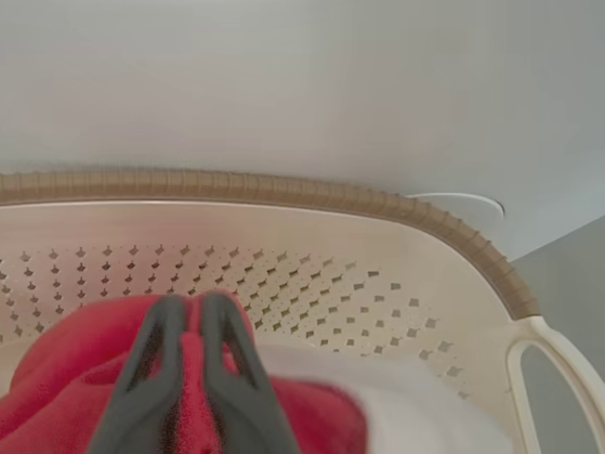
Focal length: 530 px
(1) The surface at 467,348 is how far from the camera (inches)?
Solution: 10.6 in
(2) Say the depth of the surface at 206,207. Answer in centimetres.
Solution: 24.1 cm
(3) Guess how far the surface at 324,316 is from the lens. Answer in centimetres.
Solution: 30.5 cm
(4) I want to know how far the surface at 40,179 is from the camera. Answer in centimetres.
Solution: 21.3 cm
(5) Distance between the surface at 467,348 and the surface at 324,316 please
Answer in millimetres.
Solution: 75 mm
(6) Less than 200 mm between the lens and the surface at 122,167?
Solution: No
